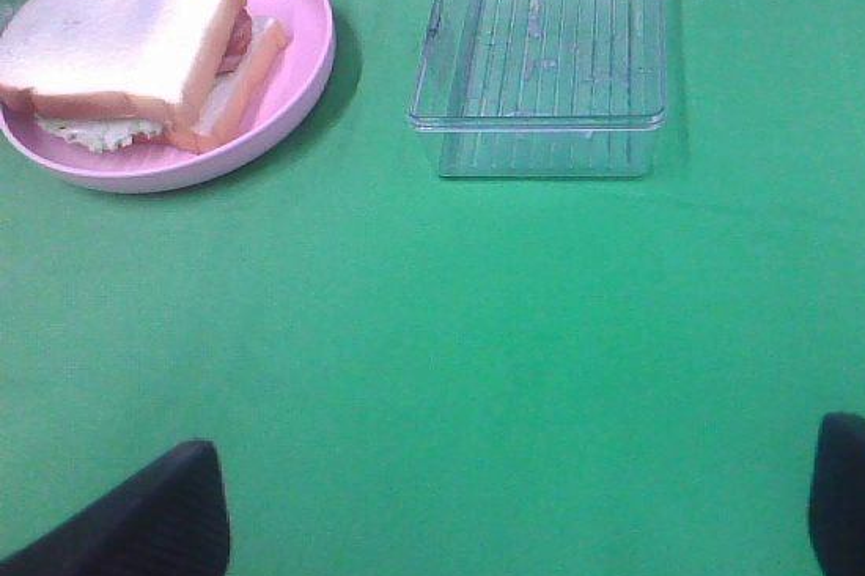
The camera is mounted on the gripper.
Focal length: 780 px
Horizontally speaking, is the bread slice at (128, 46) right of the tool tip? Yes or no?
No
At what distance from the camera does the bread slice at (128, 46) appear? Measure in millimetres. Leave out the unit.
467
